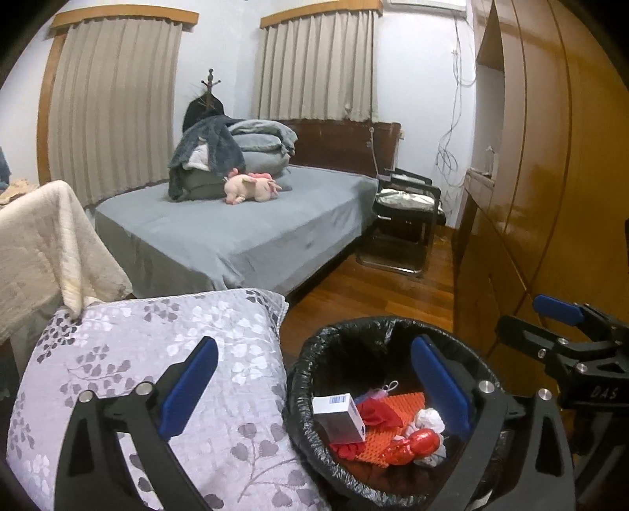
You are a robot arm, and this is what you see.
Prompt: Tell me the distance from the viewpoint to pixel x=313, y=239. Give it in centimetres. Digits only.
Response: 118.4

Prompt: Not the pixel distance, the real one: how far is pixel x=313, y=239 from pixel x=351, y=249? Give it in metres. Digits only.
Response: 0.709

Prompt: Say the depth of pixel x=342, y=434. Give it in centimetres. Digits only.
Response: 29.4

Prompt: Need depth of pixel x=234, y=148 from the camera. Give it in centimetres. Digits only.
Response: 127.8

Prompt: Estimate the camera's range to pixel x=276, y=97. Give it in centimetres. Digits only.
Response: 228.6

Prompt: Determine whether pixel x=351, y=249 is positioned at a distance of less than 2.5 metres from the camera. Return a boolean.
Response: True

